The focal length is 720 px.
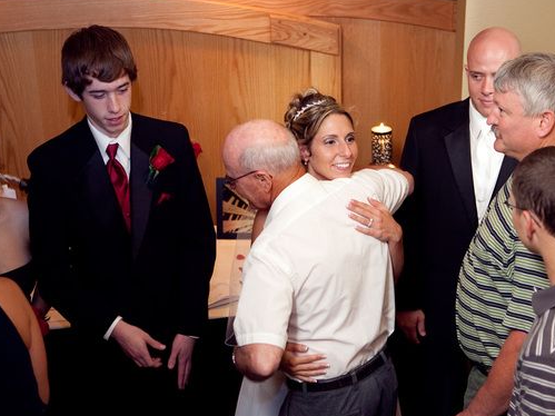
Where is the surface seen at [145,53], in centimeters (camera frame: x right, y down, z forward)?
(-58, -68, 316)

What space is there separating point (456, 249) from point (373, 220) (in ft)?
2.05

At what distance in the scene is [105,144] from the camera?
234 cm

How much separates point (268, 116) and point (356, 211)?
58.3 inches

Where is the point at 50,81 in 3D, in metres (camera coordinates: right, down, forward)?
(-0.99, -0.55, 3.14)

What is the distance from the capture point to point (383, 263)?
2.02 meters

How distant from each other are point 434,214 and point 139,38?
1.51m

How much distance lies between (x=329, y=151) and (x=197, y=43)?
4.08 ft

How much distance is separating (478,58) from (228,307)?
4.27 ft

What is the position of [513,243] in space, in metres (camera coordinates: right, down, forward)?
(0.58, 0.09, 1.78)

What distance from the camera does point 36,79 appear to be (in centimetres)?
313

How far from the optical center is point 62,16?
302 centimetres

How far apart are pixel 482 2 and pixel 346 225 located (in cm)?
122

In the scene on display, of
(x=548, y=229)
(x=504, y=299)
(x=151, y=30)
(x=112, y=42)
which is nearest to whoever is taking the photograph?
(x=548, y=229)

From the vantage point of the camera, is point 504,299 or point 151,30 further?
point 151,30

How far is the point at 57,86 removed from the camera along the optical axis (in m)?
3.16

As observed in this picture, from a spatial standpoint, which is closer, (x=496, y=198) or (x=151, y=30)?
(x=496, y=198)

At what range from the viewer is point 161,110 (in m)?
3.28

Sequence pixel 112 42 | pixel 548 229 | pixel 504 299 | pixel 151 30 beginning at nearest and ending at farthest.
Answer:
1. pixel 548 229
2. pixel 504 299
3. pixel 112 42
4. pixel 151 30

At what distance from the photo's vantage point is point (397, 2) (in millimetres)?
3487

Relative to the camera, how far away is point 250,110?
10.9 feet

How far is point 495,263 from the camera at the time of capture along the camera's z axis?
6.08 ft

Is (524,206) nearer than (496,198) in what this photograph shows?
Yes
